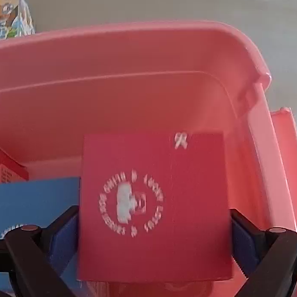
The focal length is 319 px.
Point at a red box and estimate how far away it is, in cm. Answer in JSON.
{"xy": [154, 204], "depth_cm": 12.6}
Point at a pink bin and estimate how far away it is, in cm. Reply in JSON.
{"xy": [60, 93], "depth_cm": 19.5}
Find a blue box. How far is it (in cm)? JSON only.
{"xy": [25, 208], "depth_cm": 16.6}
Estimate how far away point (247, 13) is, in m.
0.371
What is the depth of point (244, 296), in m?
0.064
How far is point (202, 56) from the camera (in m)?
0.176
